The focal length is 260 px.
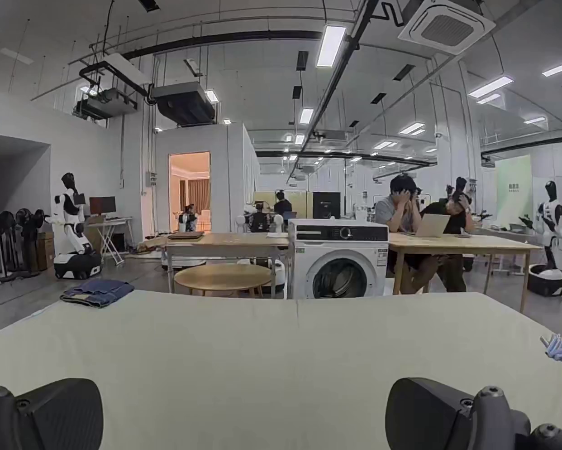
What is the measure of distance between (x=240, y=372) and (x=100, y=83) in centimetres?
610.4

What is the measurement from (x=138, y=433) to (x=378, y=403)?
454 millimetres

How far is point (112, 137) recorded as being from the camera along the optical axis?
17.177ft

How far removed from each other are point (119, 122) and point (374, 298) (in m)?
6.732

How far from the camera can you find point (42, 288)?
7.709 ft

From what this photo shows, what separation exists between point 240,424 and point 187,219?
11.230 ft

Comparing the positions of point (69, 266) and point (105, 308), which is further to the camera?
point (69, 266)

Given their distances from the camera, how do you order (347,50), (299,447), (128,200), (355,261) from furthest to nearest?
(128,200) → (347,50) → (355,261) → (299,447)

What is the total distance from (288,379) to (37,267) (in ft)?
16.062

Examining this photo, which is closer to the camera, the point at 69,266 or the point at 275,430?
the point at 275,430

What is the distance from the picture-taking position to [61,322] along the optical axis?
0.594 meters

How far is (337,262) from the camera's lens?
1.536m

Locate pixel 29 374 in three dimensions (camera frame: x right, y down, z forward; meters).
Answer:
(-0.568, 0.331, 0.319)

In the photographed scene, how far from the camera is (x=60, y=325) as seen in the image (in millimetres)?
578

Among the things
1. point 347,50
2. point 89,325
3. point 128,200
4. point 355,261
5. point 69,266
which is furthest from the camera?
point 128,200

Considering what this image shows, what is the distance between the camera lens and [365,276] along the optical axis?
1538 millimetres

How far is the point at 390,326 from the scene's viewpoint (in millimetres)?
780

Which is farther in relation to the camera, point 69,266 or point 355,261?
point 69,266

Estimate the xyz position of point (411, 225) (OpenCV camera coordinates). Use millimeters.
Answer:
(1210, -21, 2211)

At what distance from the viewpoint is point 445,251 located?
1515 mm

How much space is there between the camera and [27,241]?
2.847 metres

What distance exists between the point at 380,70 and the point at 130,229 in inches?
327.53

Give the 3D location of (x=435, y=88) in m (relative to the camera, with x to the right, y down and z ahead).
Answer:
(4.282, -3.755, 5.732)
